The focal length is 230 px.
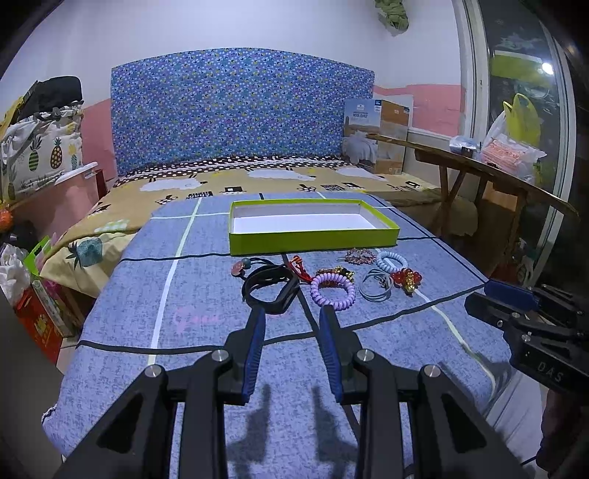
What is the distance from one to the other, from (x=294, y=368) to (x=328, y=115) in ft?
5.708

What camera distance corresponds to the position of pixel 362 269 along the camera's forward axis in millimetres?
307

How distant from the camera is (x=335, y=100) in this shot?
140.6 centimetres

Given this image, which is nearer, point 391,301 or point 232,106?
point 391,301

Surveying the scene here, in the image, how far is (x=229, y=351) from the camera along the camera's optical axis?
0.081 metres

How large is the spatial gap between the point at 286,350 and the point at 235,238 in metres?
0.176

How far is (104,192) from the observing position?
0.990 metres

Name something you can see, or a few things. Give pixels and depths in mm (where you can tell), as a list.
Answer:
- gold charm [407,280]: 260 mm
- lilac coil hair tie [333,291]
- blue patterned headboard [239,111]: 1267 mm
- blue checked blanket [206,295]: 243 mm
- black strap band [271,291]
- pale blue coil tie [392,260]

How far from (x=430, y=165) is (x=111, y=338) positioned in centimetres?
169.1

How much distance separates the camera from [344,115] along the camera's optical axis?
1457 mm

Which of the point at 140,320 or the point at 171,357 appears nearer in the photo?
the point at 171,357

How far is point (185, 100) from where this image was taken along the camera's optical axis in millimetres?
1098

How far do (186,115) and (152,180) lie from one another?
53.6 cm

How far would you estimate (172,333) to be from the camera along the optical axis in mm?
189

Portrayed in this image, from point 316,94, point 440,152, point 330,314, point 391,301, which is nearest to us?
point 330,314

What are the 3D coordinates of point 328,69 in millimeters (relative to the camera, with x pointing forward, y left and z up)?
(1263, -280, 1367)

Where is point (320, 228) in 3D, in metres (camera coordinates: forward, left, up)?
(0.410, -0.053, 0.045)

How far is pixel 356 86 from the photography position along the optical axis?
1.383 metres
